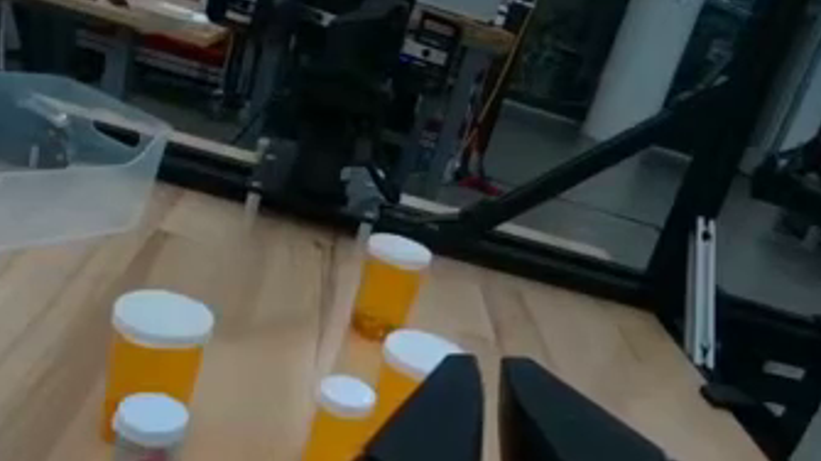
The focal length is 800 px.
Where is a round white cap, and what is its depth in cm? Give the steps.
Pixel: (150, 415)
Edge pixels: (113, 421), (187, 421)
Size in pixels = 187 - 113 = 74 px
Actual size ≈ 2.7 cm
Distance from the camera = focal length × actual size / size in pixels = 800 × 2.7 / 74 = 29.2 cm
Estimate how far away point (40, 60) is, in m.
3.008
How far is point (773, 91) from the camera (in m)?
0.740
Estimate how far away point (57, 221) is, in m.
0.548
